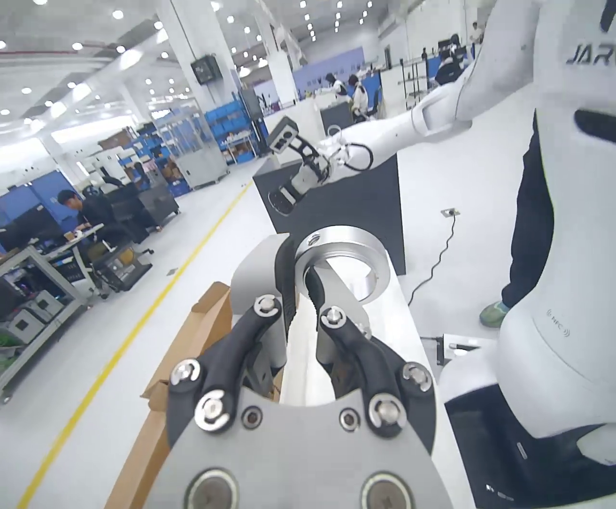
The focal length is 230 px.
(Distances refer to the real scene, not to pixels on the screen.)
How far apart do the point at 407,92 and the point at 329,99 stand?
10.069 ft

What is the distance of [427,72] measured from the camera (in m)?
5.293

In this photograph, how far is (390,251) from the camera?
1.433 metres

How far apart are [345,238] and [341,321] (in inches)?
1.97

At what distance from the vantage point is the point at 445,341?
106.6 cm

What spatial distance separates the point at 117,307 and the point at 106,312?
0.136 m

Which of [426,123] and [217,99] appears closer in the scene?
[426,123]

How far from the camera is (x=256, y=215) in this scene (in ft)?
11.108

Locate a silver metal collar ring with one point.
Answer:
[340,260]

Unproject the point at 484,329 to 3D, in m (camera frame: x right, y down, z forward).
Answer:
(0.934, 0.361, 1.124)

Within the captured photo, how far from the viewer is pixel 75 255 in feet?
8.233

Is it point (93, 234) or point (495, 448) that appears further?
point (93, 234)

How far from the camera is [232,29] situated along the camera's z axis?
5.942 metres

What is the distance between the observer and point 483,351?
0.718 m

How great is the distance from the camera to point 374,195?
121.5cm

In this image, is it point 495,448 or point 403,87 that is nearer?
point 495,448

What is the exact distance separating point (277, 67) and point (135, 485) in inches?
326.51

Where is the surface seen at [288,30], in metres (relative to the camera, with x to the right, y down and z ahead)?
(-0.324, -6.496, 6.204)
